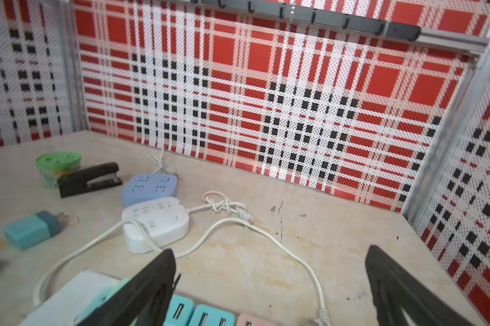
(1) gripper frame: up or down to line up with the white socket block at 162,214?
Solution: Down
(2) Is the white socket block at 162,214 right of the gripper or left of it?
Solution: Left
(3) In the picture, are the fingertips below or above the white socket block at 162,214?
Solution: Below
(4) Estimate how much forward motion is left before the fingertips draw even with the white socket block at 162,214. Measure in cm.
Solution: 20.8 centimetres
